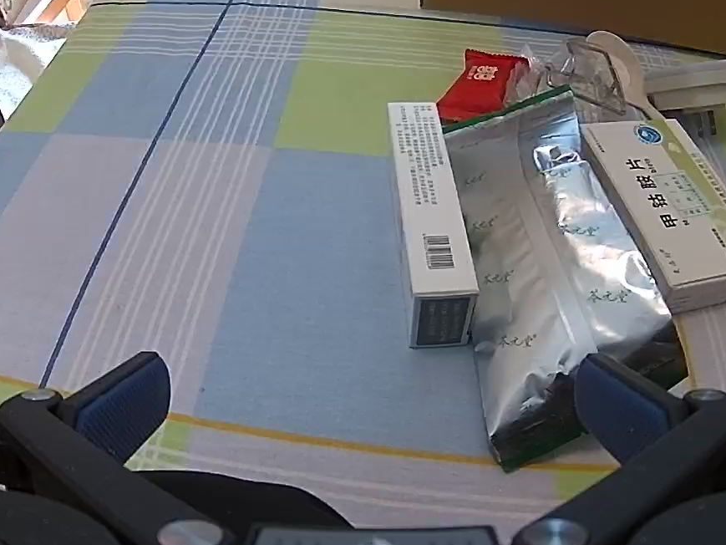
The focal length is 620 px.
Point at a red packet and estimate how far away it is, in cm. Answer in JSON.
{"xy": [483, 81], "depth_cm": 37.3}
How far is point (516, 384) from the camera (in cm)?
22.9
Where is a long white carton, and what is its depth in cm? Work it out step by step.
Position in the image: (433, 219)
Endpoints: (400, 226), (464, 220)
Size in pixels = sqrt((464 - 400)**2 + (226 - 220)**2) = 64 px
Actual size ~ 2.8 cm
Distance = focal length * actual size / size in pixels = 620 * 2.8 / 64 = 27.1 cm
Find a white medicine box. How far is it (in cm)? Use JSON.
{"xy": [679, 211], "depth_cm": 29.4}
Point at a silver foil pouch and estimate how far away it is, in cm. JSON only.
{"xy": [554, 277], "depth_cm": 23.6}
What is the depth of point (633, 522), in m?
0.061
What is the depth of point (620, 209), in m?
0.303
